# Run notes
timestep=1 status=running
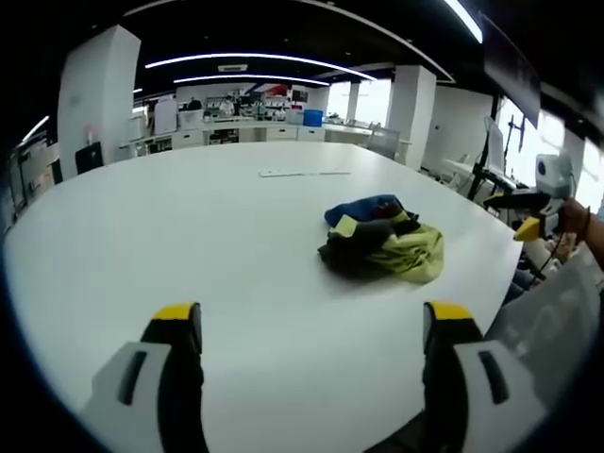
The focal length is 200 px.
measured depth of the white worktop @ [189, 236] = 28 cm
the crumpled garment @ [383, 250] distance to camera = 25 cm
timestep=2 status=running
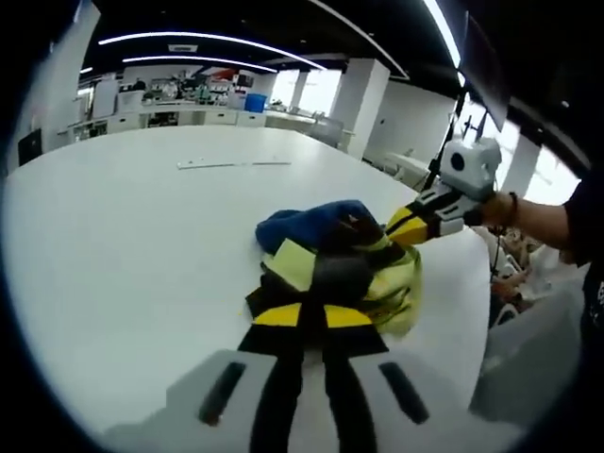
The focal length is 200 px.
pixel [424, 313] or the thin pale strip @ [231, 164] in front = pixel [424, 313]
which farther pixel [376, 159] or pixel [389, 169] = pixel [376, 159]
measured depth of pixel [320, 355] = 13 cm
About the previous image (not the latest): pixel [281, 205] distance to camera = 40 cm
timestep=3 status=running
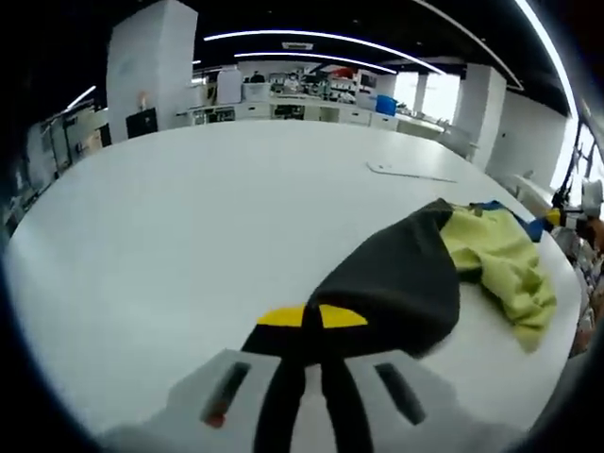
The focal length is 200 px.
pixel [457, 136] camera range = 208 cm
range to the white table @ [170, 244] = 20 cm
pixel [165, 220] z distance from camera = 23 cm
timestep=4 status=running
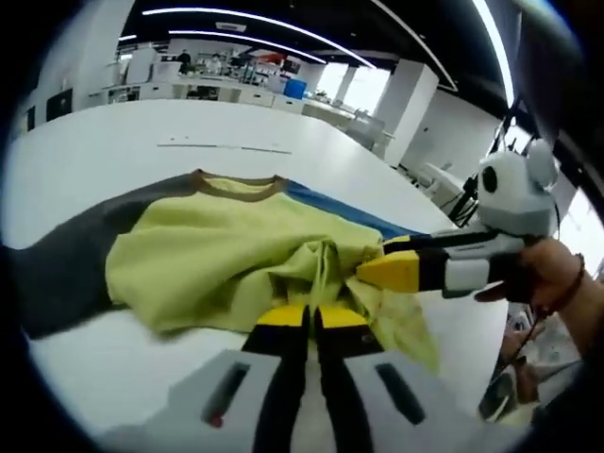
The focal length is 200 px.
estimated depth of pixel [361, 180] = 45 cm
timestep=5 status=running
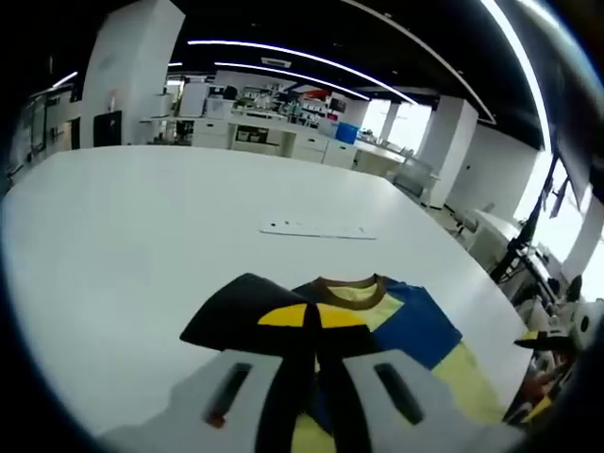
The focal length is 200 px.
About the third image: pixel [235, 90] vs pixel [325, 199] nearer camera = pixel [325, 199]
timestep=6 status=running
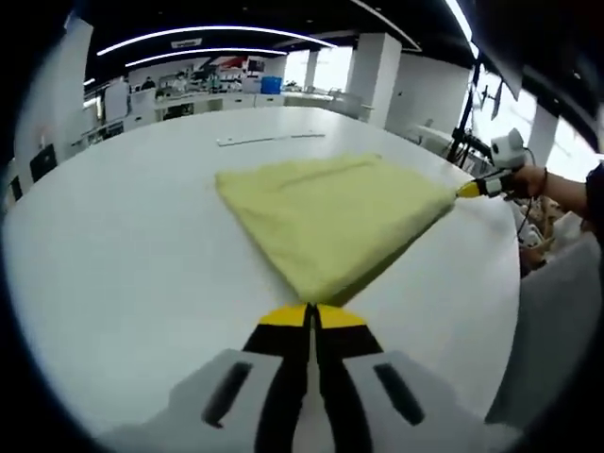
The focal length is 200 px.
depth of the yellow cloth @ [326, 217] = 21 cm
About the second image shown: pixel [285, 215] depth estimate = 25 cm
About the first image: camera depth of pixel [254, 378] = 13 cm
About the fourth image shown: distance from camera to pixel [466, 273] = 10 cm
